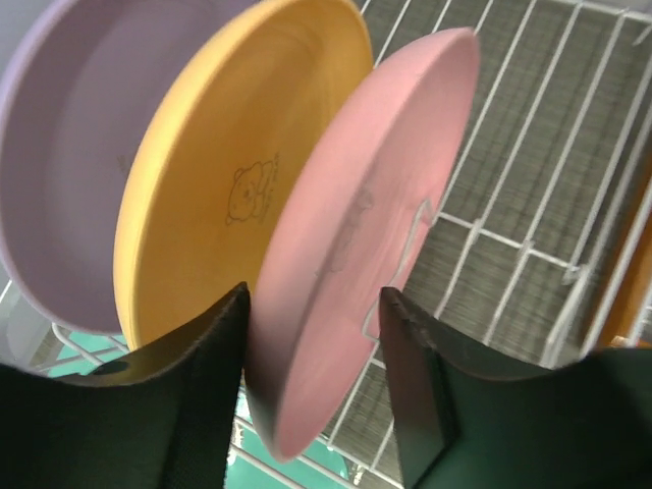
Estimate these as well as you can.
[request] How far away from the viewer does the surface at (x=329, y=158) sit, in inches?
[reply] I'd estimate 4.2 inches.
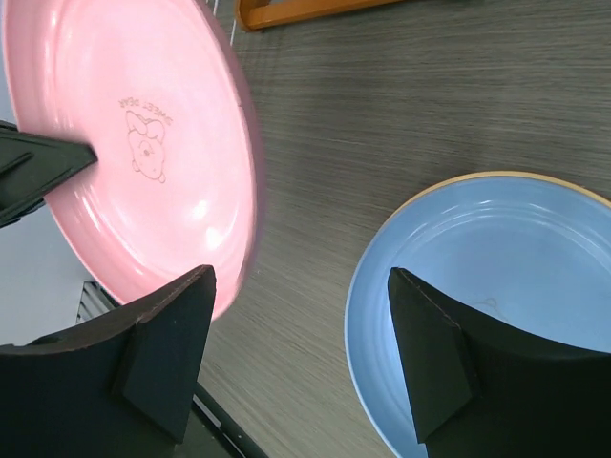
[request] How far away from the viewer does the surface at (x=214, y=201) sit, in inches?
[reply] I'd estimate 7.8 inches.
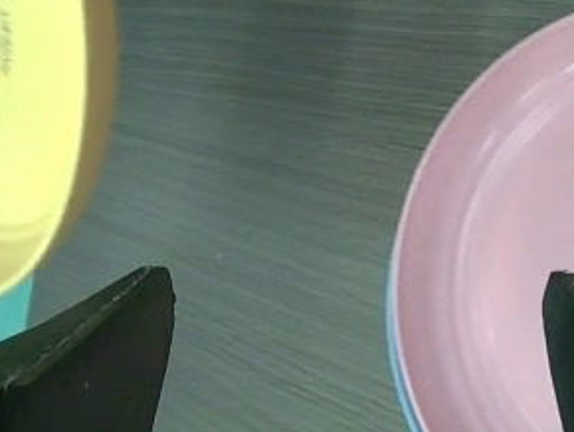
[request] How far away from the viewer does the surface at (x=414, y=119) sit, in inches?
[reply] I'd estimate 14.3 inches.
